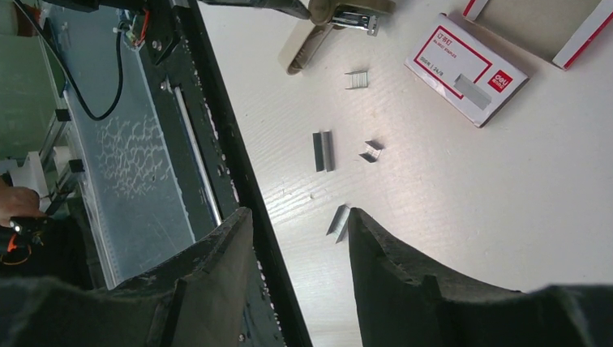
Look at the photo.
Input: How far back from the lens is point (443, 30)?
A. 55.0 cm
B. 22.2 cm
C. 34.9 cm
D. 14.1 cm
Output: B
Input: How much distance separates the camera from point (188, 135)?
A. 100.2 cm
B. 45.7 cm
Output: B
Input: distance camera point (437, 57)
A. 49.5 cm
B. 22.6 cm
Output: B
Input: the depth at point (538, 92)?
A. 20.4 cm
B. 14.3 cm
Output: A
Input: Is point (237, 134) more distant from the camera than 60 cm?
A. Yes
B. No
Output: B
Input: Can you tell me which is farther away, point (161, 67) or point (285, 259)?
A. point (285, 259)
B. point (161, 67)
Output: B
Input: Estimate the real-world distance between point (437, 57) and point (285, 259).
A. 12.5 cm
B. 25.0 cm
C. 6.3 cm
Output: B
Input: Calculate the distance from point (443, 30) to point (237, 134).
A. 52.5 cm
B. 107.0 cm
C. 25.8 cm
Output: C
